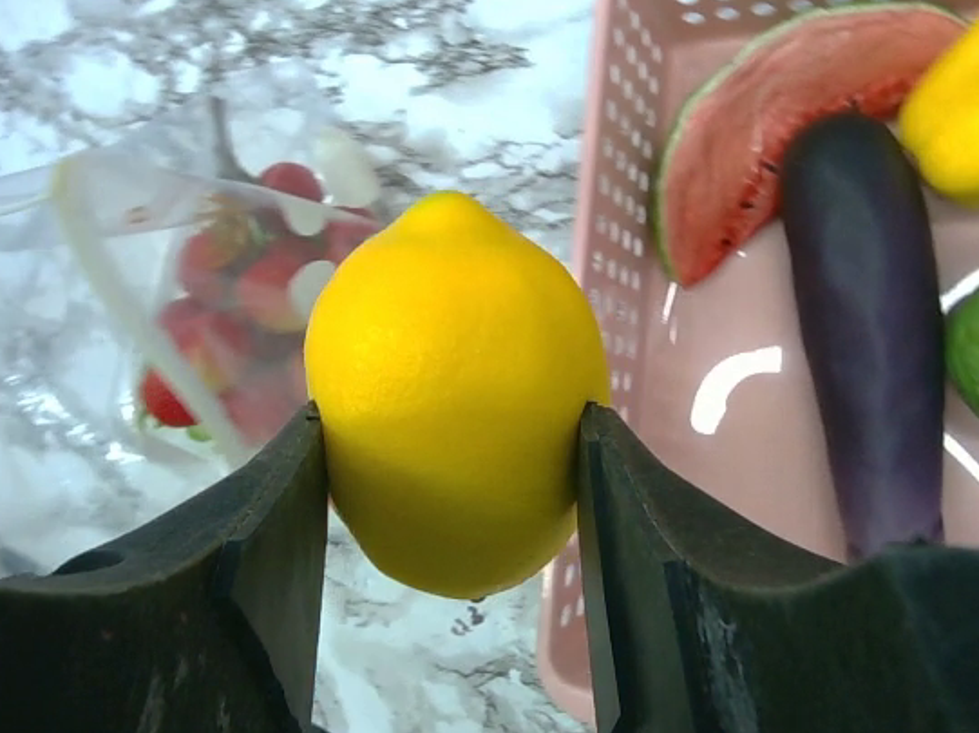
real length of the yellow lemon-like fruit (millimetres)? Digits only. 80
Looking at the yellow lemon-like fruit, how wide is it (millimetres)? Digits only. 56
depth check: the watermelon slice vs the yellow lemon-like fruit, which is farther watermelon slice
